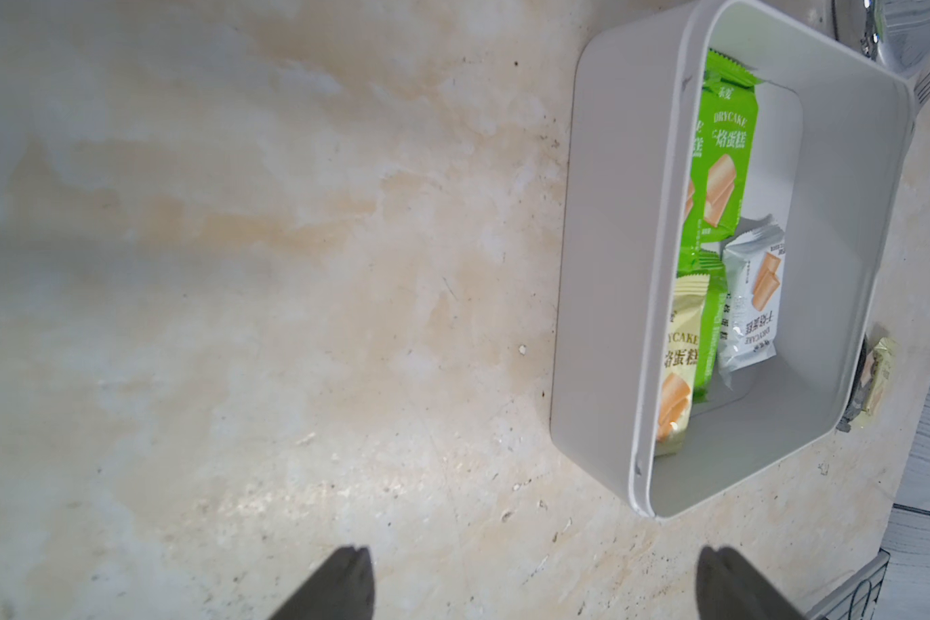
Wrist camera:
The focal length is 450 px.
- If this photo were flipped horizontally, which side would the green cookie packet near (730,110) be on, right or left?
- Left
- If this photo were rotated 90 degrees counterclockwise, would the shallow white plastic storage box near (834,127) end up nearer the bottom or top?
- Top
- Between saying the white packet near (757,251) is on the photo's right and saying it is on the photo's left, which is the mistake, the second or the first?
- The second
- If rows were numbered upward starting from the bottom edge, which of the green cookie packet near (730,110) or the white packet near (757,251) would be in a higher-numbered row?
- The green cookie packet
